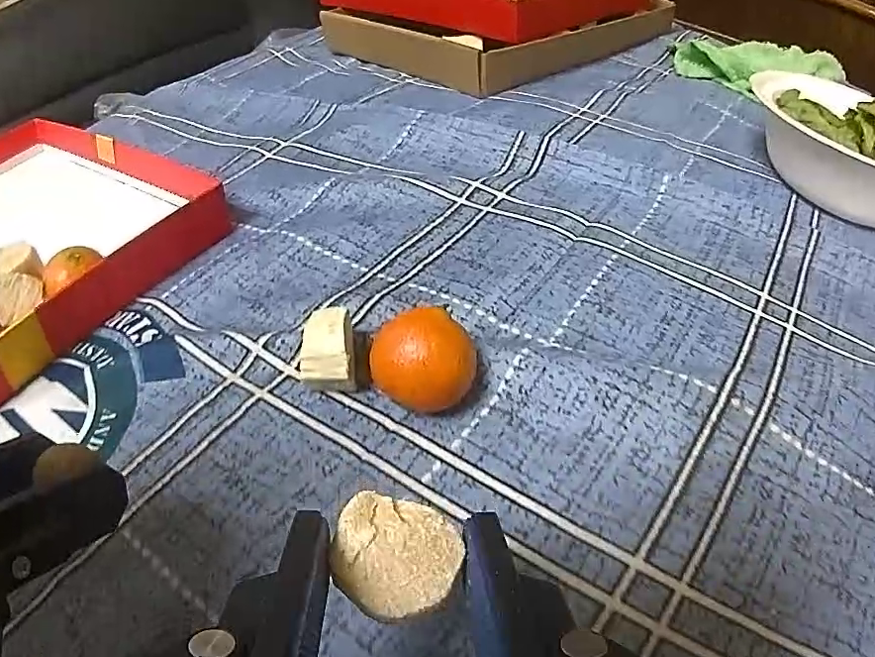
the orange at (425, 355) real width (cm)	3.5
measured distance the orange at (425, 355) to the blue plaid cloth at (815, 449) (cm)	14.3
